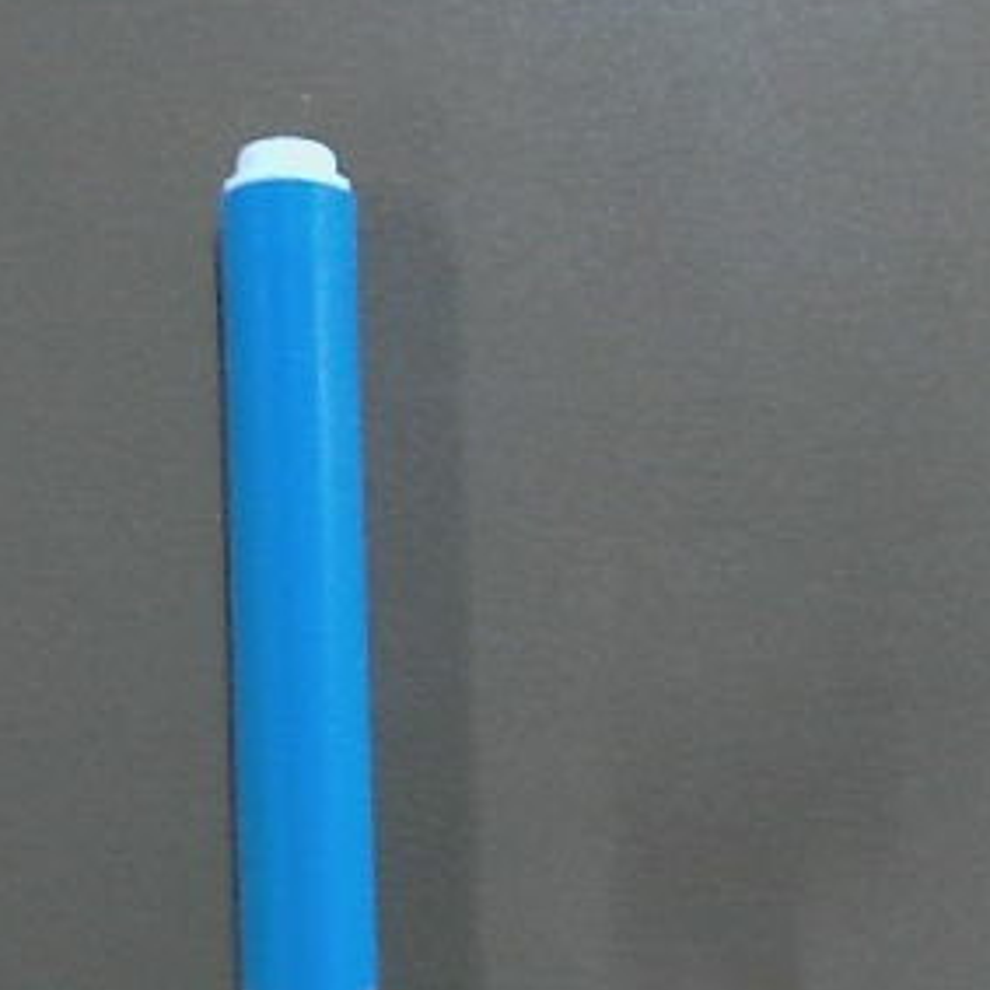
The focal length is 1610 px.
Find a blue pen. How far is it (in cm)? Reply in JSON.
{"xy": [285, 211], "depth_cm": 18.8}
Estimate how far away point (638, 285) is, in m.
0.200
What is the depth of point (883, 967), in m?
0.192
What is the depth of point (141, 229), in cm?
20.2
